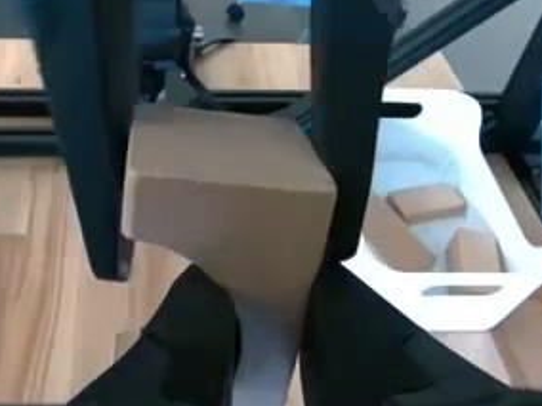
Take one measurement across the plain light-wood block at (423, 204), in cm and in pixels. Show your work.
True size ≈ 5.9 cm
Edges: (396, 209), (463, 197)
Size in the image = √((463 - 396)² + (209 - 197)²) = 68 px
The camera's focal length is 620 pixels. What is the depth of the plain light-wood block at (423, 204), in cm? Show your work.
Depth = focal length × true size / size in the image = 620 × 5.9 / 68 = 53.8 cm
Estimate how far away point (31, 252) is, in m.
0.488
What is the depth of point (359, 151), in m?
0.110
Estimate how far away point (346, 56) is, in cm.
10.6
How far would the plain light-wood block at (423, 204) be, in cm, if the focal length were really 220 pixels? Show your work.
Depth = focal length × true size / size in the image = 220 × 5.9 / 68 = 19.1 cm
